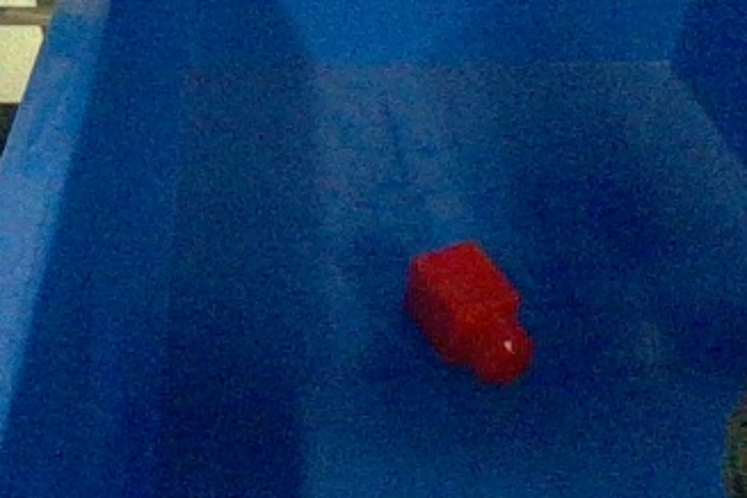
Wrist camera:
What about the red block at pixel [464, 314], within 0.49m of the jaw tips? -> yep
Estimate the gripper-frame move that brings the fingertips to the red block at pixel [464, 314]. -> 0.068m right / 0.159m down / 0.216m forward
